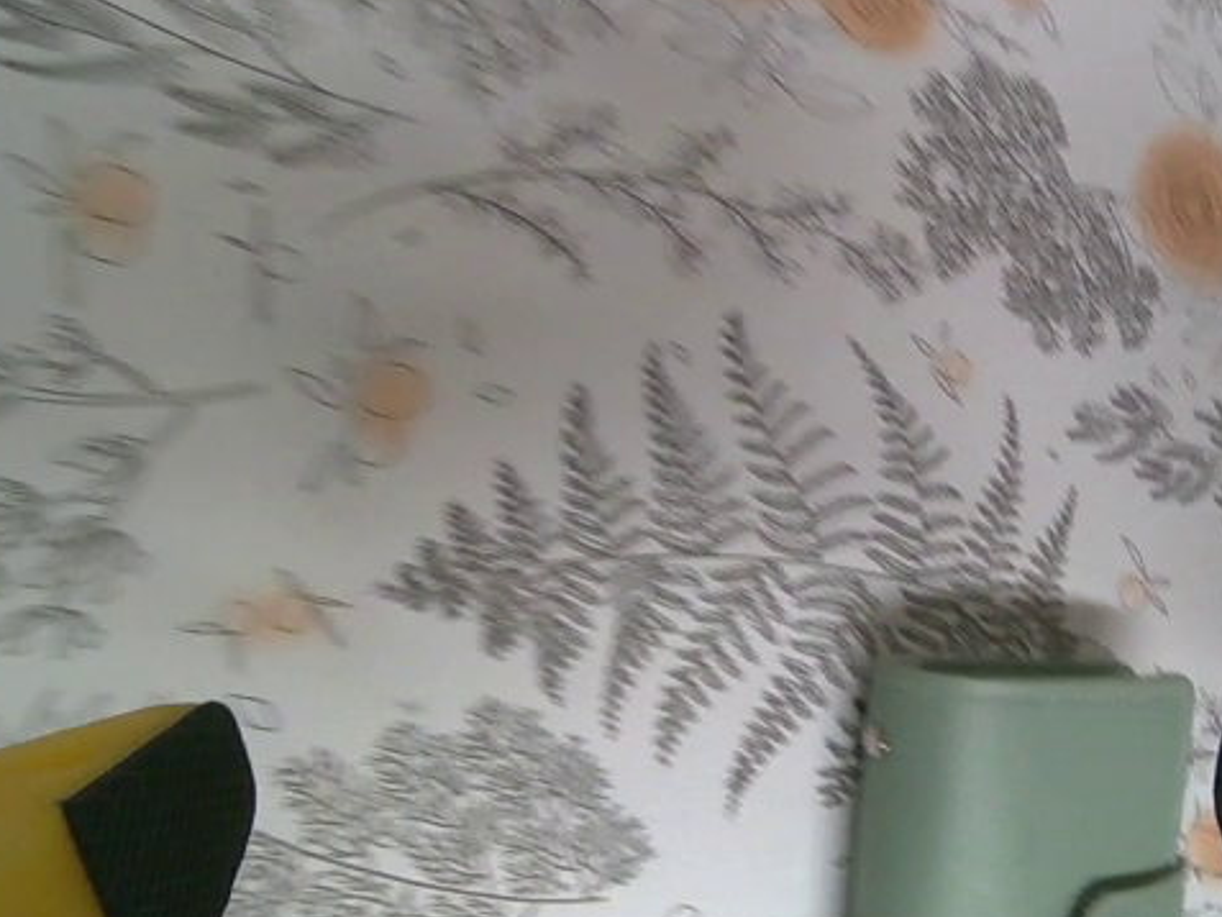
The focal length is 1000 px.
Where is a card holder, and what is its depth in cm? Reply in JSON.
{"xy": [1023, 826], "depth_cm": 19.8}
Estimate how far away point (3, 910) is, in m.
0.065
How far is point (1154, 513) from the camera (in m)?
0.249
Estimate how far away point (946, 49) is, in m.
0.242
